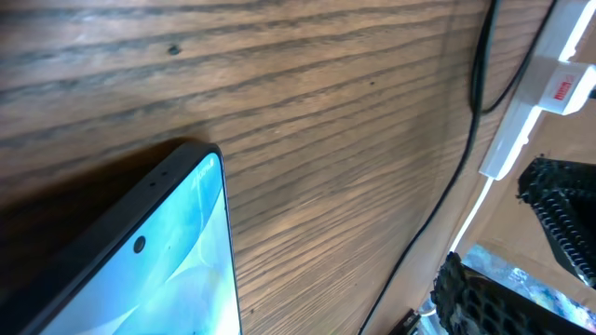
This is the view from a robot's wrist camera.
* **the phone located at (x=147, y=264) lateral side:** left
